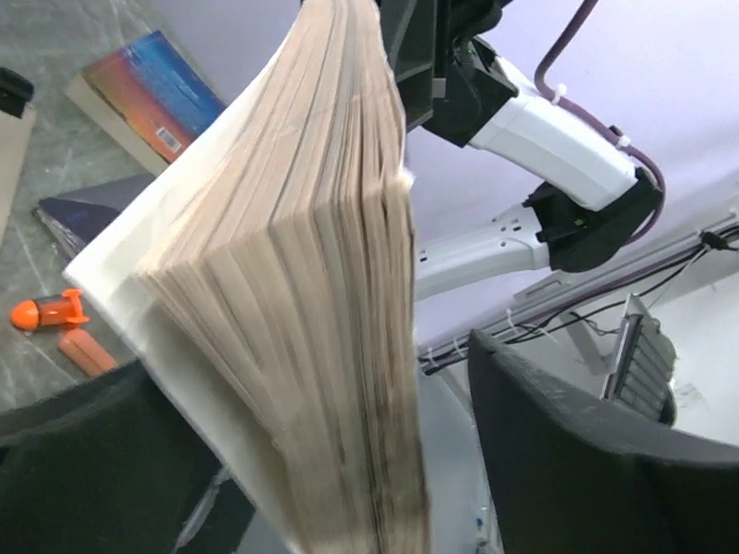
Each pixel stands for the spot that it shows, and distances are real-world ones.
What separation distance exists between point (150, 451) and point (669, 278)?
34.89 inches

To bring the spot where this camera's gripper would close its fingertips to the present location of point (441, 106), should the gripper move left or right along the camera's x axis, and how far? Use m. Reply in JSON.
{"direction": "right", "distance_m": 0.058}

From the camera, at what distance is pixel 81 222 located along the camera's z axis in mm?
454

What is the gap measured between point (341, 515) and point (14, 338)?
37.2 cm

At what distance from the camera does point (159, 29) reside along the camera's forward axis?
0.748m

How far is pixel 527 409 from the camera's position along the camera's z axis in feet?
0.306

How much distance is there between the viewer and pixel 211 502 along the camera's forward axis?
448 millimetres

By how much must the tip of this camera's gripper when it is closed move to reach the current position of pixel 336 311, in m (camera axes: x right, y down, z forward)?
(0.003, -0.013, -0.063)

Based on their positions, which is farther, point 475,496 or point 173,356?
point 475,496

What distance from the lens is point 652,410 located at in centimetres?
80.7

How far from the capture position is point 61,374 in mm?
396

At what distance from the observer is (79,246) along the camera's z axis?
44.0 centimetres

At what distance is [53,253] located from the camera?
439 millimetres

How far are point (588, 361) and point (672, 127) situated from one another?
40.9 cm

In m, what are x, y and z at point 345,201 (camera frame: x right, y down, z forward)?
(-0.004, -0.011, 0.074)

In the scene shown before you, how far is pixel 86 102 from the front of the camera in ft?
1.776

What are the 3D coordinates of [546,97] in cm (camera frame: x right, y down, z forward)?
(14.3, -14.5, 40.4)

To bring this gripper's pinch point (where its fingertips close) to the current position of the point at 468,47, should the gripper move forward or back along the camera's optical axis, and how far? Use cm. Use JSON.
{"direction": "forward", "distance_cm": 18.4}

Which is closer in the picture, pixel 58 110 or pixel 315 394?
pixel 315 394

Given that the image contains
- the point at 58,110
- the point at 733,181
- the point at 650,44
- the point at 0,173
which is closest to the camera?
the point at 0,173

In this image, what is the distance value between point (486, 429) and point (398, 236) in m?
0.064

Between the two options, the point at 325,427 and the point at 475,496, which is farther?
the point at 475,496

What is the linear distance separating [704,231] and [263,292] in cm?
86.0

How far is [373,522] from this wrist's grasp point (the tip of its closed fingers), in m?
0.051

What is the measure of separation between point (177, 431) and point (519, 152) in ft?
1.196

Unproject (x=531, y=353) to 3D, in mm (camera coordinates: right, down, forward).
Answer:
(294, 140, 908)

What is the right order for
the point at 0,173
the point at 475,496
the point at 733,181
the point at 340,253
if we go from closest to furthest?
the point at 340,253 < the point at 0,173 < the point at 733,181 < the point at 475,496
